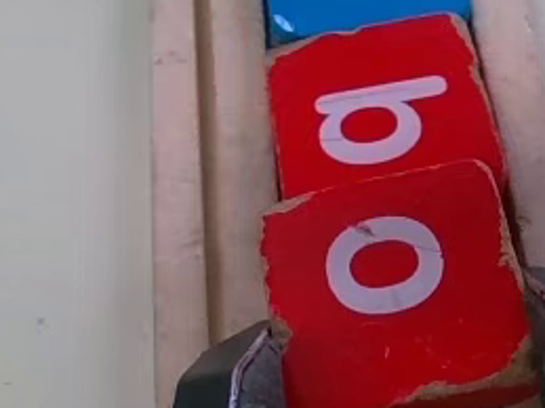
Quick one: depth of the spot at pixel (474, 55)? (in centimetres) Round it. roughly 12 cm
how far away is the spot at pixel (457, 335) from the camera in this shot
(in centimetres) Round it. roughly 9 cm
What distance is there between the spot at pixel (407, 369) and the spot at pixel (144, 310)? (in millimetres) roughly 40 mm
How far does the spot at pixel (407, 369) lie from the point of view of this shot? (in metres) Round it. roughly 0.09 m
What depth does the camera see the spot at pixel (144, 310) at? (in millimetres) roughly 113 mm
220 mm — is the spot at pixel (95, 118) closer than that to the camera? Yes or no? yes
